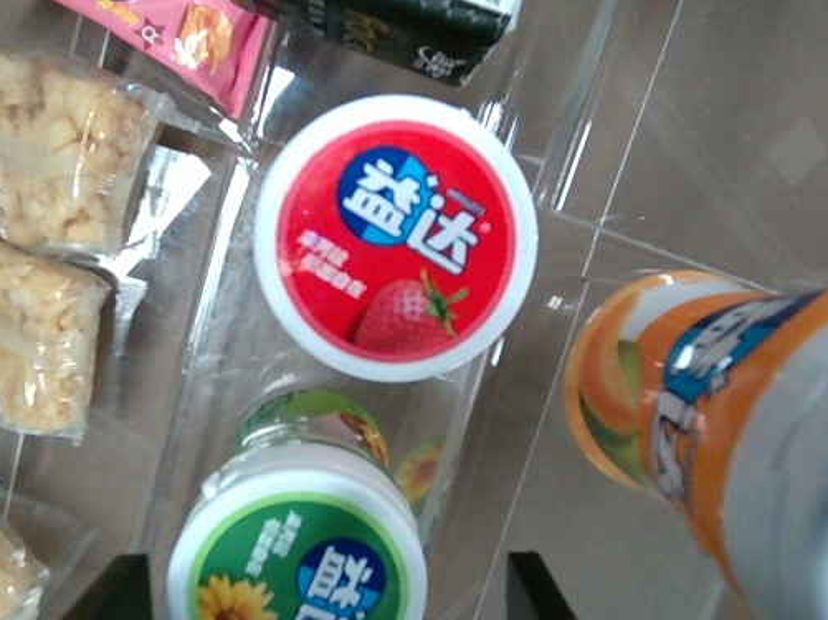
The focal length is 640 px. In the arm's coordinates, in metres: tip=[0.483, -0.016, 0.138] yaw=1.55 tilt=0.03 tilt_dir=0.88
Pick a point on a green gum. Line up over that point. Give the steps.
Green gum: pixel (296, 594)
Where the gripper would land: (334, 561)
Offset right in the picture ≈ -0.007 m
Offset up in the picture ≈ 0.005 m, ignoring height (the point only appears below the landing spot because of the viewpoint)
Picture right, in the arm's axes = (cos(yaw), sin(yaw)) = (cos(1.55), sin(1.55)) = (0.021, 1.000)
Picture up, in the arm's axes = (-sin(yaw), cos(yaw)) = (-1.000, 0.021)
Move = offset right · picture right + offset up · picture up = -0.007 · (0.021, 1.000) + 0.005 · (-1.000, 0.021) = (-0.005, -0.007) m
New position = tip + move = (0.483, -0.016) + (-0.005, -0.007) = (0.478, -0.023) m
Distance to move = √((-0.005)² + (-0.007)²) = 0.009 m
Lined up to begin with (within 0.02 m)? 0.009 < 0.02, so yes
